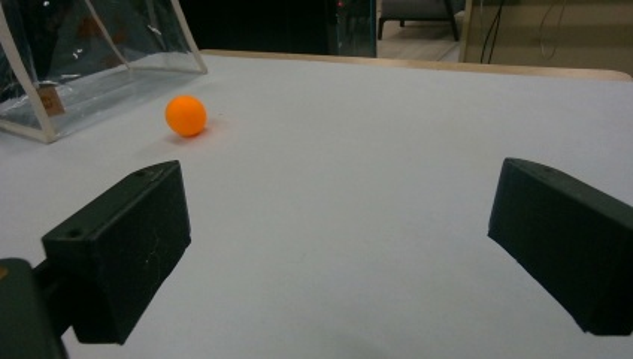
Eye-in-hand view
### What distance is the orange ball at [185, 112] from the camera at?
I'd estimate 0.317m.

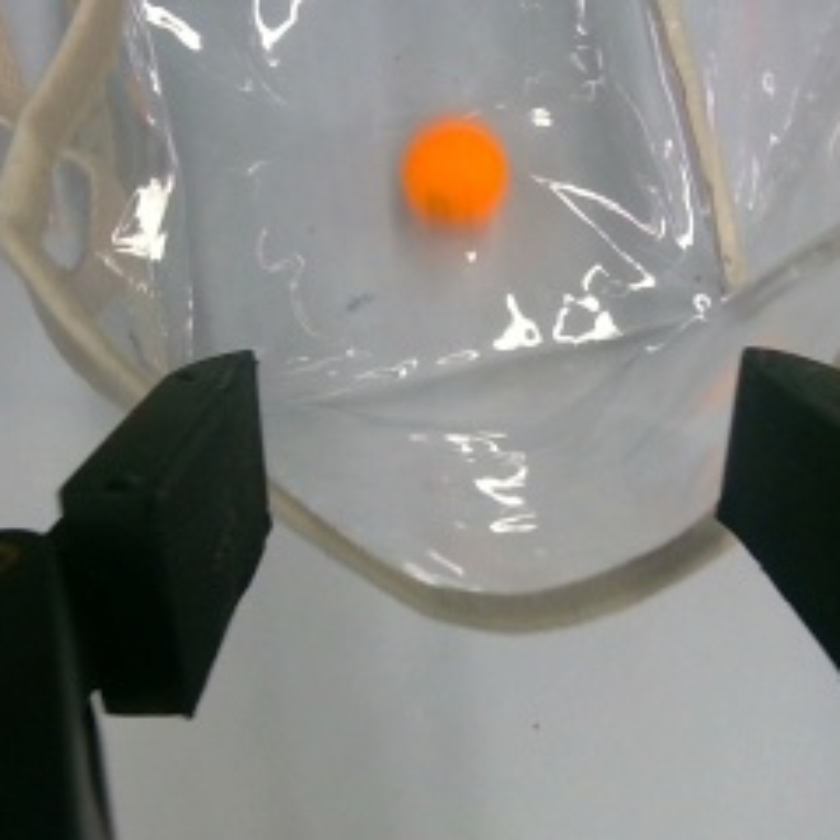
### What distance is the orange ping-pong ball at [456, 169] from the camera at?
I'd estimate 0.306m.

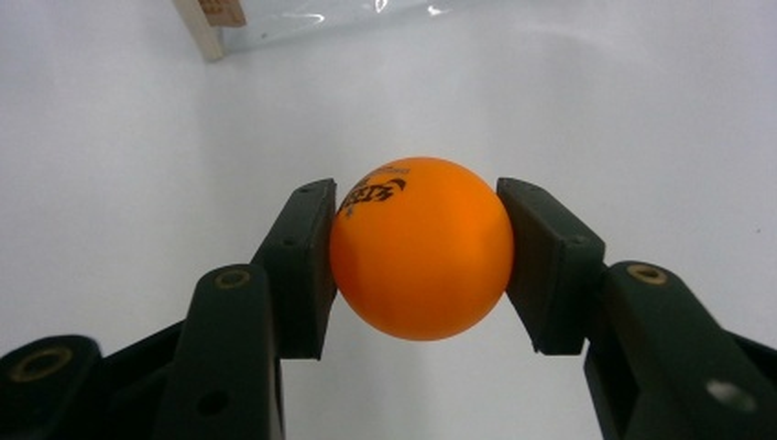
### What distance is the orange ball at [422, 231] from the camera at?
I'd estimate 0.082m.

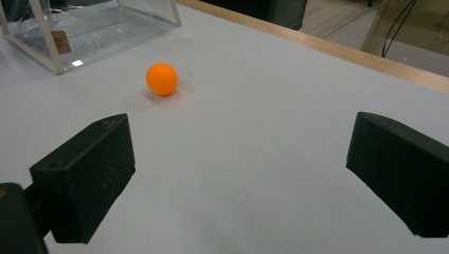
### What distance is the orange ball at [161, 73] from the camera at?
I'd estimate 0.281m.

